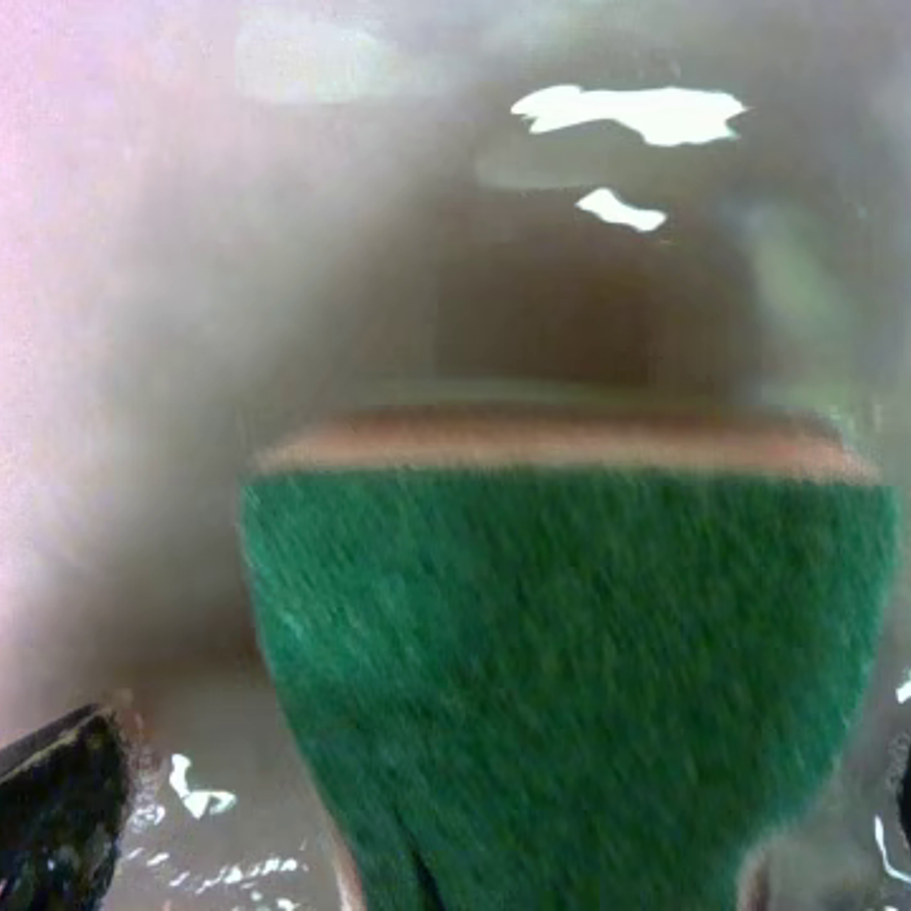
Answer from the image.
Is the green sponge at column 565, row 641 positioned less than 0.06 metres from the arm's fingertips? Yep.
